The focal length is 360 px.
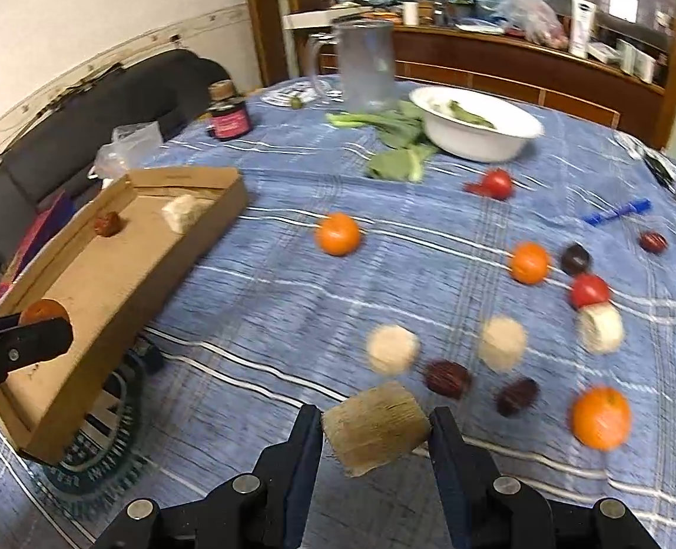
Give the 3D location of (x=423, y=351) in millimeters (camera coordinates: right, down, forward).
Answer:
(52, 46, 210)

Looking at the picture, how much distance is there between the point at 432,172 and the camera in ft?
1.177

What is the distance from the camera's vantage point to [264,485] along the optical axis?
2.77 inches

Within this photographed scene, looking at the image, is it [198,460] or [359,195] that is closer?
[198,460]

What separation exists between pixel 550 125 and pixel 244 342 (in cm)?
50.6

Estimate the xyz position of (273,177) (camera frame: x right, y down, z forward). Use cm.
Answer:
(-6.7, -10.1, 36.3)

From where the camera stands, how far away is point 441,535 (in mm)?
133

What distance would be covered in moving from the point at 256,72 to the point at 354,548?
1765mm

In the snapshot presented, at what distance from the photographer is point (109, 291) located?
288mm

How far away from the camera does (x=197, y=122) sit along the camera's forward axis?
108.5 cm

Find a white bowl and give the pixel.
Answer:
[476, 122]

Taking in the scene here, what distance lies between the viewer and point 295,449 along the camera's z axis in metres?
0.085

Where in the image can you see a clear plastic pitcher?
(363, 65)

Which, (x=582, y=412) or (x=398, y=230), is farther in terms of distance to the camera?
(x=398, y=230)

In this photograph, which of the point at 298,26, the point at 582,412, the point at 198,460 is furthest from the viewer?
the point at 298,26

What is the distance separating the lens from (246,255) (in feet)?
0.963

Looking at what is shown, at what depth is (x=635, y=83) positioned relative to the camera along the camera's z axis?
1.785ft

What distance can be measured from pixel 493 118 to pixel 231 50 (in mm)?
1452
